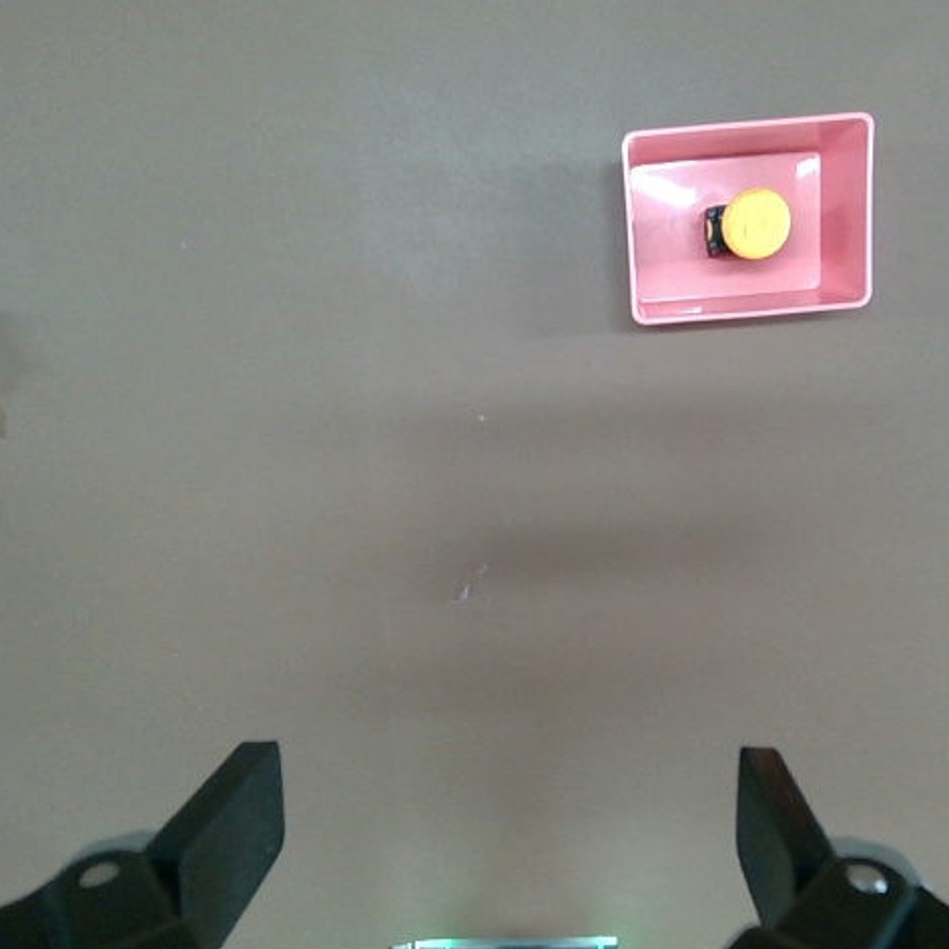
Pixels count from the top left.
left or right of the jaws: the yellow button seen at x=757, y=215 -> Right
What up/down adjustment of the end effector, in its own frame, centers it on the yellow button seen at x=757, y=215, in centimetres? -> Up: 17.9 cm
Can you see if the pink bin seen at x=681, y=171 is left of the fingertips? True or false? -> False
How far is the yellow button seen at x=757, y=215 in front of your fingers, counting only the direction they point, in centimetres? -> 29.8 cm
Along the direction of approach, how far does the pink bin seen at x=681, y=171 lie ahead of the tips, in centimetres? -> 37.5 cm
